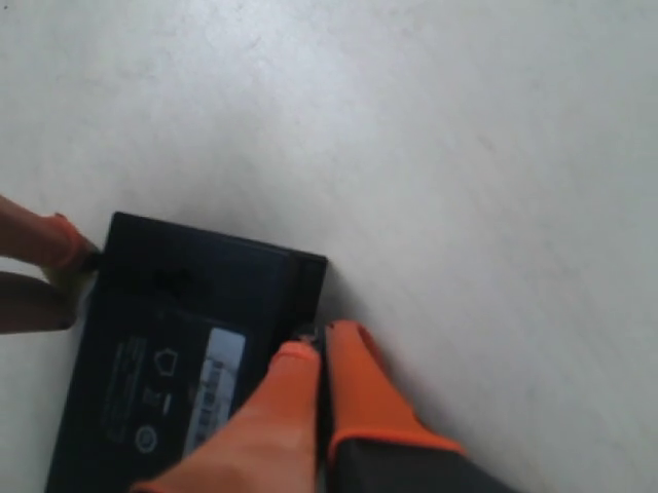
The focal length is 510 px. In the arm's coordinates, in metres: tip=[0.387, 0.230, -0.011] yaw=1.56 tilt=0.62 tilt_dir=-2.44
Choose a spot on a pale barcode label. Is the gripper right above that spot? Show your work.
Pale barcode label: at (213, 401)
Where the gripper would land: (340, 356)
Gap right in the picture ≈ -0.014 m
Gap up in the picture ≈ -0.005 m
Picture right, in the arm's axes = (cos(yaw), sin(yaw)) = (cos(1.56), sin(1.56)) = (0.011, 1.000)
Picture up, in the arm's axes = (-sin(yaw), cos(yaw)) = (-1.000, 0.011)
Move = gap right × picture right + gap up × picture up = -0.014 × (0.011, 1.000) + (-0.005) × (-1.000, 0.011) = (0.005, -0.014) m
Goal = tip + move = (0.387, 0.230) + (0.005, -0.014) = (0.392, 0.216) m
Distance to move = √(0.005² + (-0.014)²) = 0.015 m
Lined up (within 0.02 m)? 0.015 < 0.02, so yes
